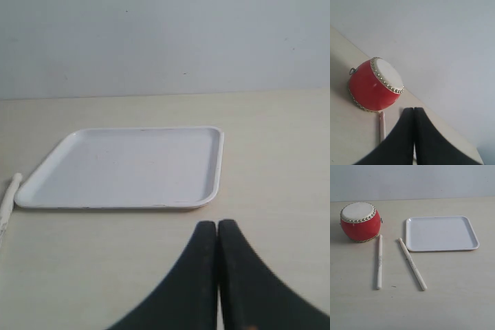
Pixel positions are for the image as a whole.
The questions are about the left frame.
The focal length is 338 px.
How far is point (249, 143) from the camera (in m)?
0.52
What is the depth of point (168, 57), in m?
0.65
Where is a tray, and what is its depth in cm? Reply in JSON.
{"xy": [126, 168], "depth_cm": 47.7}
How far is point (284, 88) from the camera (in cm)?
67.1
